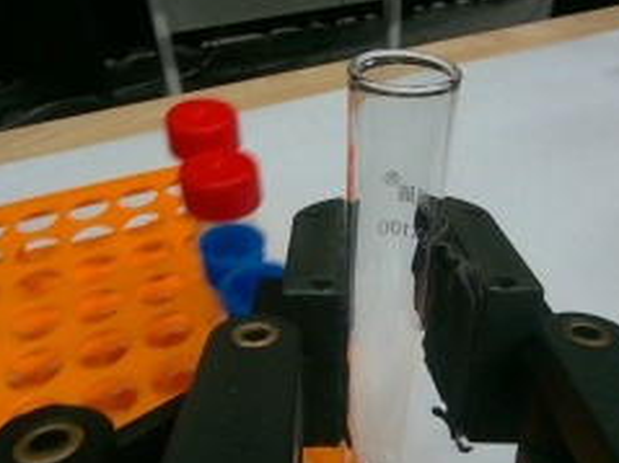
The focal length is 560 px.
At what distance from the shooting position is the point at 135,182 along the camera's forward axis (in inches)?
10.96

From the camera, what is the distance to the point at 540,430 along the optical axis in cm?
7.2

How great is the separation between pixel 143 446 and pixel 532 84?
0.46m

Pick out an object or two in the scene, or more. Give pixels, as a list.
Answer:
- uncapped clear glass test tube (394, 239)

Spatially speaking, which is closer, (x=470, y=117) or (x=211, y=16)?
(x=470, y=117)

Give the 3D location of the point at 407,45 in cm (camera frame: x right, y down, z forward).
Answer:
(37.6, -71.0, 211.6)

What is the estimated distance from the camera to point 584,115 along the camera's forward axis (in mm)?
409

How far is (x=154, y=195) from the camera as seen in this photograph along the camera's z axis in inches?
10.89

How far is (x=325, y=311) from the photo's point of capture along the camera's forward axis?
0.247 feet

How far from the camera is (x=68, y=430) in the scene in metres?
0.06

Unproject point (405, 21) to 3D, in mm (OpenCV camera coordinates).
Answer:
(400, -874, 2312)

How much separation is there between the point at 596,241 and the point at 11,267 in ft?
0.93

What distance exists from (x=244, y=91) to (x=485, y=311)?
462 millimetres

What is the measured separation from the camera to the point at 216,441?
5.5 centimetres

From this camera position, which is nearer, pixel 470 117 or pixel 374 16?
pixel 470 117

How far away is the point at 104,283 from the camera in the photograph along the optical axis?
223 millimetres

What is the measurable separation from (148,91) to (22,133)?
1.50 metres

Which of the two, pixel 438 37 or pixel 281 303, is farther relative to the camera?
pixel 438 37
